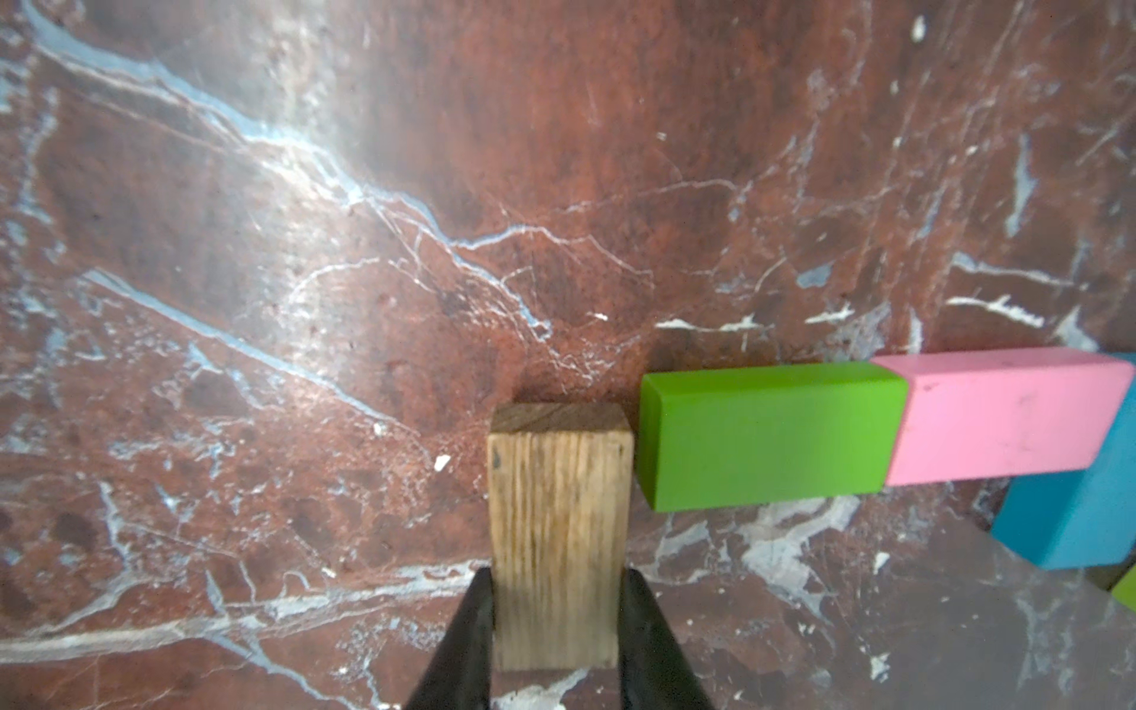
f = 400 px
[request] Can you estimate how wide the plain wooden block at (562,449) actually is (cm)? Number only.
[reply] 2.8
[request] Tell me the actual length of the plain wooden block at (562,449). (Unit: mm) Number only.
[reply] 58
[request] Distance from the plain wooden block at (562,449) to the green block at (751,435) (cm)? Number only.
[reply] 4.7
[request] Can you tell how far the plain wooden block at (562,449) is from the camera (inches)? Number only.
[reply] 3.1
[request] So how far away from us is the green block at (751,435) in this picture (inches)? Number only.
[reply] 3.7
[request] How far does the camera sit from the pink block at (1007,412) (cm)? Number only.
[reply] 9.9
